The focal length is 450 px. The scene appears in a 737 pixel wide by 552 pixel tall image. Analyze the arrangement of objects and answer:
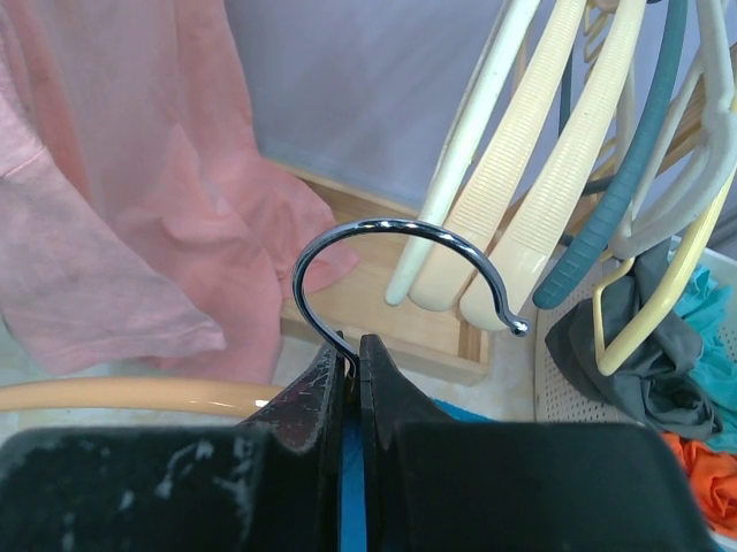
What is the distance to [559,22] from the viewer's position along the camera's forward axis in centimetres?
20.4

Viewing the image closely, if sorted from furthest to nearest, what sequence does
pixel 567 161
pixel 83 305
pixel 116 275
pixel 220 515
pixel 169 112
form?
pixel 169 112
pixel 83 305
pixel 116 275
pixel 567 161
pixel 220 515

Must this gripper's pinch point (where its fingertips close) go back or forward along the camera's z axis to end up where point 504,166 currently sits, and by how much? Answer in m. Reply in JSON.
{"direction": "forward", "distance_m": 0.050}

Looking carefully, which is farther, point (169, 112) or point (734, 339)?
point (734, 339)

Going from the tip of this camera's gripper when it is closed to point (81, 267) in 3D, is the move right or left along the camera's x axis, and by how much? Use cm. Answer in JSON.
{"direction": "left", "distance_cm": 16.2}

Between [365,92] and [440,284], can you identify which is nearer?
[440,284]

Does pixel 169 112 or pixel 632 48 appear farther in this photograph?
pixel 169 112

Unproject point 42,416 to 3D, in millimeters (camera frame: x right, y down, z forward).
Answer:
(-345, 145, 472)

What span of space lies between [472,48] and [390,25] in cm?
10.9

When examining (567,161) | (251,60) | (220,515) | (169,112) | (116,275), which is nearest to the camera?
(220,515)

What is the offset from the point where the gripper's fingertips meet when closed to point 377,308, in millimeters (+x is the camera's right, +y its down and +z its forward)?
(16, 22, 500)

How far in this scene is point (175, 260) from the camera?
510 millimetres

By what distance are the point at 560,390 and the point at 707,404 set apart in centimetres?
15.8

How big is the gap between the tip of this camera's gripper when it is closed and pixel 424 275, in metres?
0.07

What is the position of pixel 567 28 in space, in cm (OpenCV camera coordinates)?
(9.1, -11.6, 20.5)

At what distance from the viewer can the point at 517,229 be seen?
0.655ft

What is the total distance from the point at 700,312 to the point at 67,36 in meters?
0.77

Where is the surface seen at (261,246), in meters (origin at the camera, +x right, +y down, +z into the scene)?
(-0.134, -0.042, 0.570)

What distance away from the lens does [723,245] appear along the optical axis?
698 mm

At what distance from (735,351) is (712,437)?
6.89 inches

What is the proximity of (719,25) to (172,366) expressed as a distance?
551mm

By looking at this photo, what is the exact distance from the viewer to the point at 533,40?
0.684ft

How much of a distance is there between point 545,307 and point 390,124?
52.9 cm

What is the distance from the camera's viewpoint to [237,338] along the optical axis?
0.53 meters

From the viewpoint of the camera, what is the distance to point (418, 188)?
784 millimetres

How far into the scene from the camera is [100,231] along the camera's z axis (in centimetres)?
22.8

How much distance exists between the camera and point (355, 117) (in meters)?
0.69
